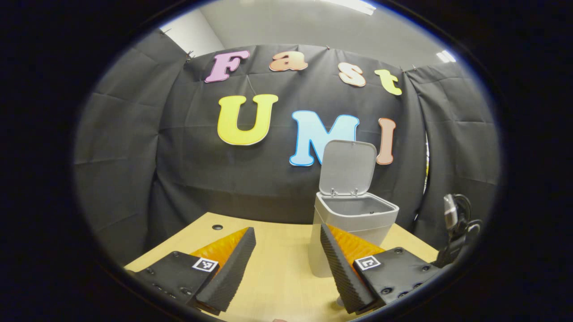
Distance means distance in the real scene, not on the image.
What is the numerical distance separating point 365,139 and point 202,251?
0.907 meters

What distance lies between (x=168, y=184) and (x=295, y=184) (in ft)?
2.973

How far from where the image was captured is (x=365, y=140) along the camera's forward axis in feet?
2.471

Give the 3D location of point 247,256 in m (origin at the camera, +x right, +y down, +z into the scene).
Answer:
(-0.036, 0.100, 0.109)

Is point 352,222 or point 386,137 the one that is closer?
point 352,222

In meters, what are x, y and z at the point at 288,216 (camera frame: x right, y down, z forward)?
(0.020, 0.345, 0.793)

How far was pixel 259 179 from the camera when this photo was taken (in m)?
0.770

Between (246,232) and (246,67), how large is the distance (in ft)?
3.478

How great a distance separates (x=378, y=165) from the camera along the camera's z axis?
75.0 cm

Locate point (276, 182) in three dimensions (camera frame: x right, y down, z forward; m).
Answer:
(-0.042, 0.106, 0.768)

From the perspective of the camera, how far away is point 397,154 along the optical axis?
74.3 cm

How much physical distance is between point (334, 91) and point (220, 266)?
959 mm

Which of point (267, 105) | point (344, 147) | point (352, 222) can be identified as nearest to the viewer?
point (352, 222)

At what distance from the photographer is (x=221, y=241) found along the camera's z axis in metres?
0.102

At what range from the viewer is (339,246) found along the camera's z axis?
0.299 feet

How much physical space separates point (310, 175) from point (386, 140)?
0.568m

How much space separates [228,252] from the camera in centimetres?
8.6

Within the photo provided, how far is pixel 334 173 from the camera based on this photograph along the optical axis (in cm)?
48.7

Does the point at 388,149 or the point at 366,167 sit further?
the point at 388,149

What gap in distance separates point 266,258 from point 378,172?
81.3 cm

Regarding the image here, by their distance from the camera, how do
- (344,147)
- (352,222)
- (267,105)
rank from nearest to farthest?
(352,222) < (344,147) < (267,105)

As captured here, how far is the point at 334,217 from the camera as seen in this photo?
307mm

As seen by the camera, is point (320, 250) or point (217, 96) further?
point (217, 96)
